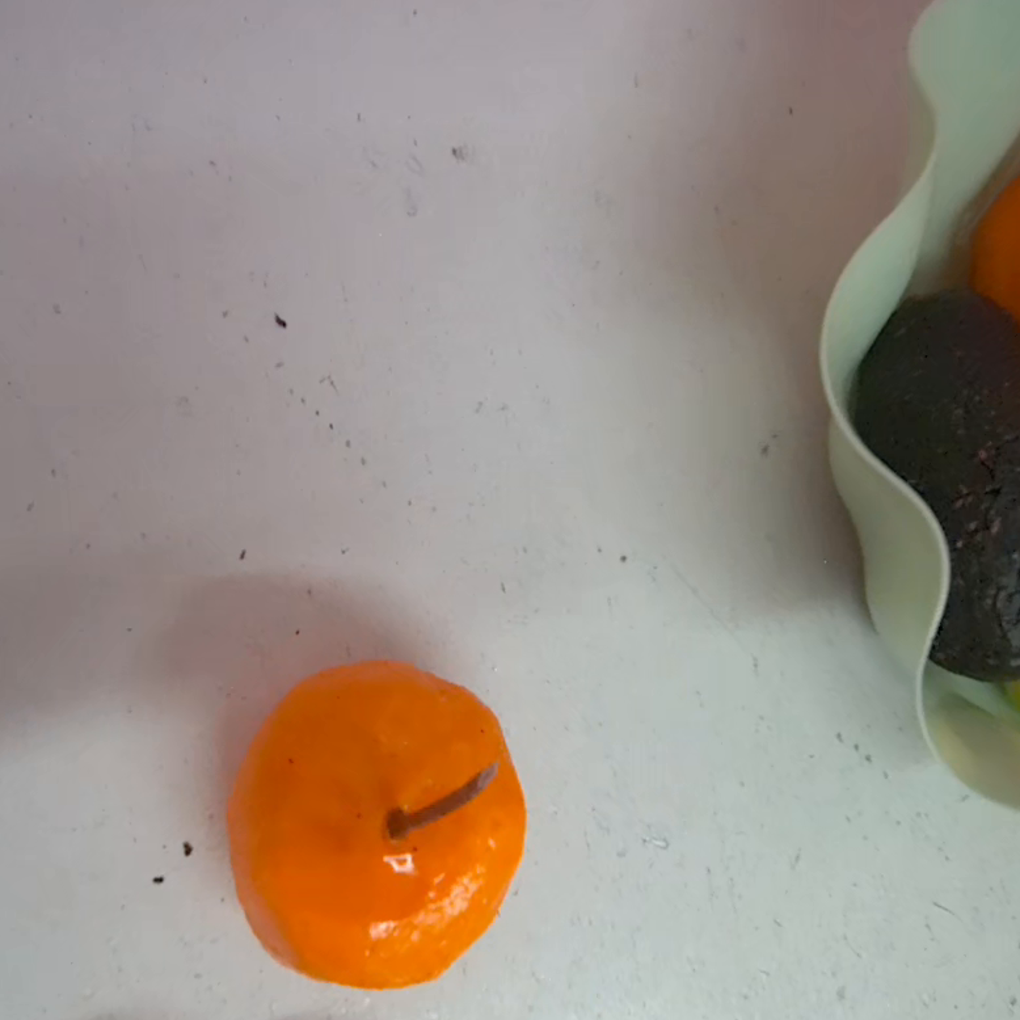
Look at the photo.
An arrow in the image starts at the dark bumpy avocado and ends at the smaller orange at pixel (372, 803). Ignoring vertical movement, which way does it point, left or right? left
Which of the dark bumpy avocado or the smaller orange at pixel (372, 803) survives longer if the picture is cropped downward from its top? the smaller orange
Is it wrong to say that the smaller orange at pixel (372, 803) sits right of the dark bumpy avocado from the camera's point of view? yes
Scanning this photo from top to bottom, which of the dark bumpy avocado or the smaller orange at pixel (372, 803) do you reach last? the smaller orange
